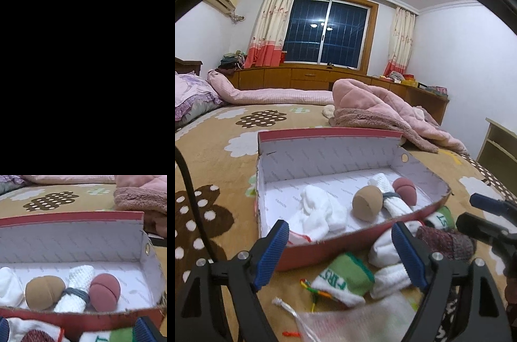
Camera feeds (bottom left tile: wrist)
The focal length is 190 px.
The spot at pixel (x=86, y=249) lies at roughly 0.323m from the camera.
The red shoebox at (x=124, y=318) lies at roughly 0.166m from the camera.
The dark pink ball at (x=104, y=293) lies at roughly 0.212m from the camera.
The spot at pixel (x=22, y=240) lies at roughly 0.329m from the camera.
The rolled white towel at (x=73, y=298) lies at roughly 0.218m from the camera.
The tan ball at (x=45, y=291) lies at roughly 0.224m from the camera.
